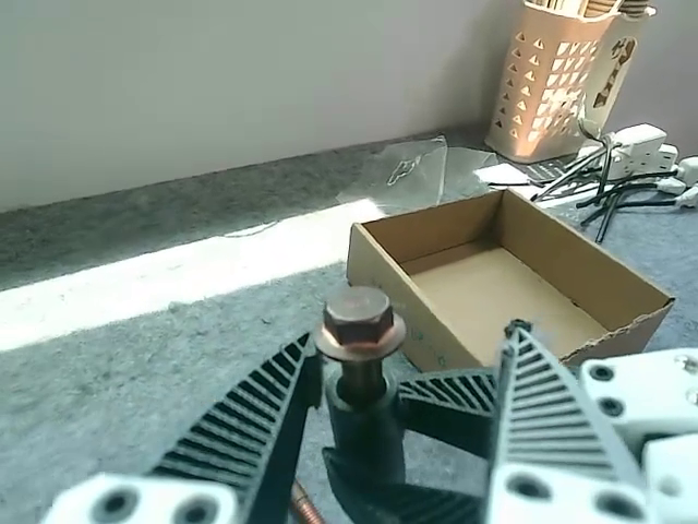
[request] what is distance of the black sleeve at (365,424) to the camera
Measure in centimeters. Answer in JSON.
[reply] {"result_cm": 11.9}
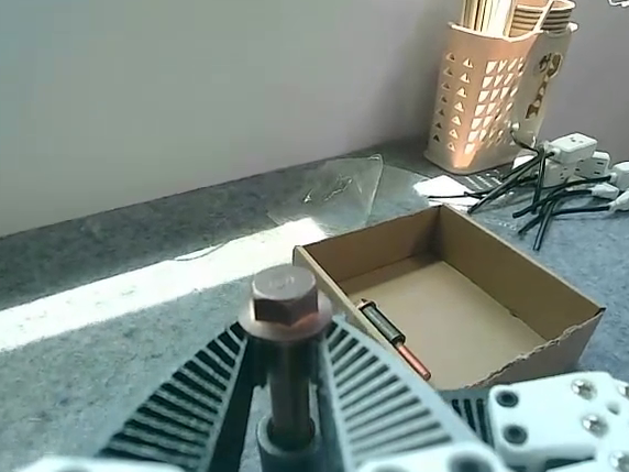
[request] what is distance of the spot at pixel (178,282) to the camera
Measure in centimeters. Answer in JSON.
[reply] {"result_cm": 40.2}
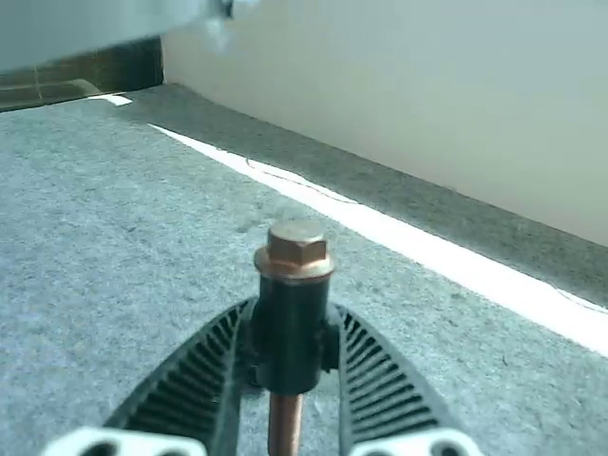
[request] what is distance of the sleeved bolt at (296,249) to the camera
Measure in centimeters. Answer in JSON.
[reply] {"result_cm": 9.7}
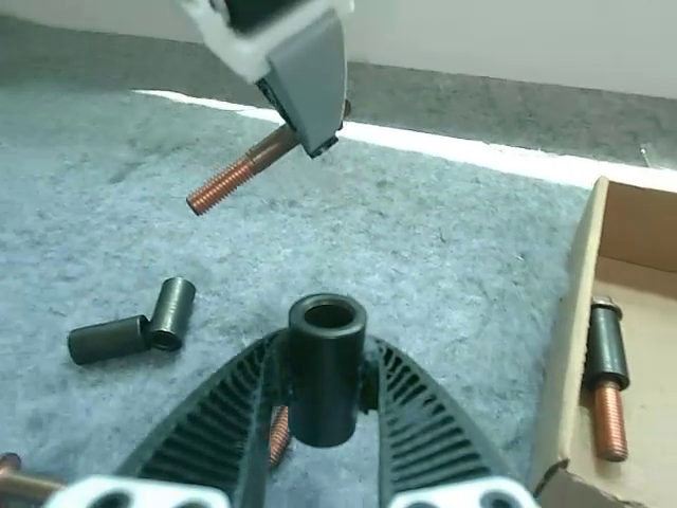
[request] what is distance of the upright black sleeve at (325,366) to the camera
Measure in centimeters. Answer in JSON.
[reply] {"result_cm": 11.2}
